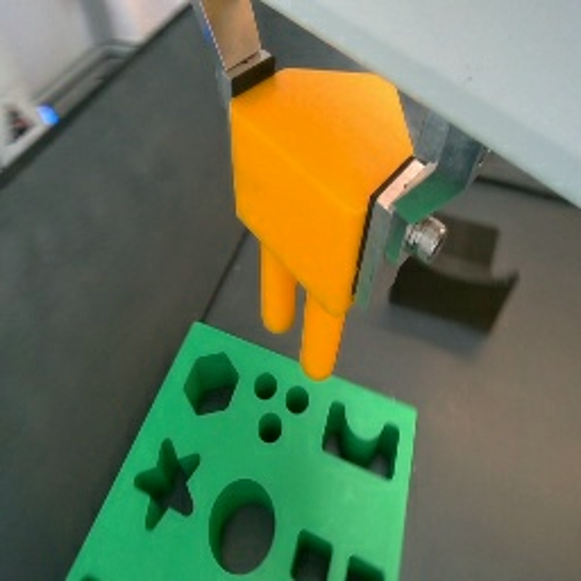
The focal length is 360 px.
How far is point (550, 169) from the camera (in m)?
0.06
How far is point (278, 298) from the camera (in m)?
0.19
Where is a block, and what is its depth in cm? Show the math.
Pixel: (234, 427)
Opposite edges: (130, 452), (411, 452)
Span in the image = 411 - 130 = 281 px
Actual span ≈ 24.3 cm
Depth = focal length * actual span / span in the image = 360 * 24.3 / 281 = 31.1 cm
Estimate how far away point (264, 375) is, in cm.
34.5
